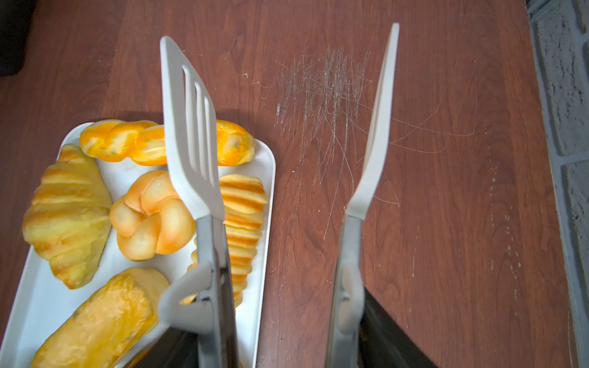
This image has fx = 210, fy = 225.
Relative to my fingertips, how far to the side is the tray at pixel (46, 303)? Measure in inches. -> 10.5 in left.
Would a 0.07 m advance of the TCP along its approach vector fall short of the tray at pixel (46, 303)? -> Yes.
